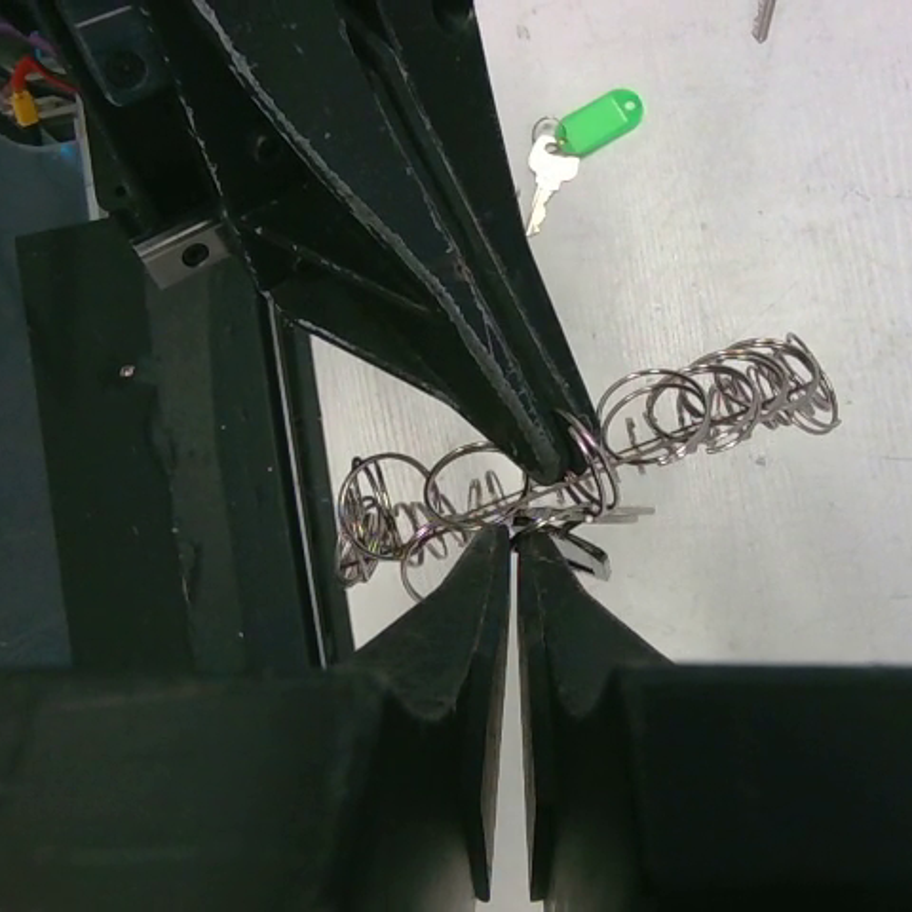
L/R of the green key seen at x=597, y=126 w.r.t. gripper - Right.
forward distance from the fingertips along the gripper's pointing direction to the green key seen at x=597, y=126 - 293 millimetres.
